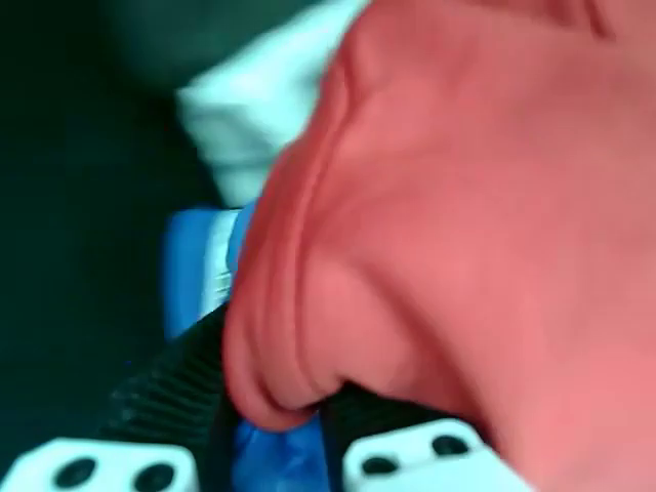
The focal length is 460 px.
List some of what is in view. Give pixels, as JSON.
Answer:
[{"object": "red shirt", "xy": [460, 235]}]

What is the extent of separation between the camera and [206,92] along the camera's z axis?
0.534 feet

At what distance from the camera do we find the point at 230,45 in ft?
0.530

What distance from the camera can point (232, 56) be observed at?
0.533 ft

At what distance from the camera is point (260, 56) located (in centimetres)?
16.0

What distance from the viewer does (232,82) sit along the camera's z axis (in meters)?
0.160

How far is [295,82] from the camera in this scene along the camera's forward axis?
161 millimetres

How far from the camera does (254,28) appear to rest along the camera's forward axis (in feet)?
0.528
